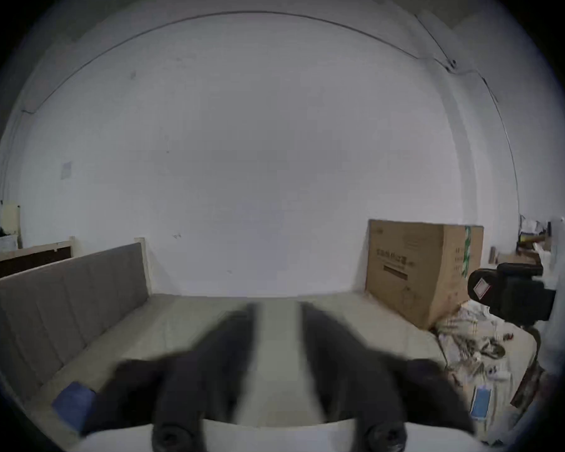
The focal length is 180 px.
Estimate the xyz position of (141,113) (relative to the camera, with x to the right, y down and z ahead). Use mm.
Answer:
(-1029, -847, 870)

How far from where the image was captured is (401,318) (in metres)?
0.702

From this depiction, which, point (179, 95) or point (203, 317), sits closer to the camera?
point (203, 317)

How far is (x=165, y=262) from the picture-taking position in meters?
0.967

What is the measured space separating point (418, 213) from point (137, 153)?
2.136m

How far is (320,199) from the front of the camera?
1.081 metres

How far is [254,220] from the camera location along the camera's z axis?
103.4 cm

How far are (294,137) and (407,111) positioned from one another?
43.62 inches

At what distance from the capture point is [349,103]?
1.062m

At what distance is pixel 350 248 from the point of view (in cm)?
112.6

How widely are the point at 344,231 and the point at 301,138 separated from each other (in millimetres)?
652

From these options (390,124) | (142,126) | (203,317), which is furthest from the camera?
(390,124)

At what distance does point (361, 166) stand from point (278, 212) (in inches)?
25.70

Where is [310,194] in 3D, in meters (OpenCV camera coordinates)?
(0.169, -0.190, 1.071)

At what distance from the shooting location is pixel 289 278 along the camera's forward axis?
1.077m

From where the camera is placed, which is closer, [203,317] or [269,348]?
[269,348]

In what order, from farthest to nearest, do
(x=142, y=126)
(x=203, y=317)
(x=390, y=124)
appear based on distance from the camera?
(x=390, y=124) → (x=142, y=126) → (x=203, y=317)

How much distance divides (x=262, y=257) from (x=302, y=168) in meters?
0.589

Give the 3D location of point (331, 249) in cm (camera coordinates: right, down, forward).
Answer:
(31.3, 14.9, 110.7)

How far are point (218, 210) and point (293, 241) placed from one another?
1.593ft

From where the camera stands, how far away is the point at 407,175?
3.727 feet

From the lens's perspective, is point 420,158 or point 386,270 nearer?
point 386,270
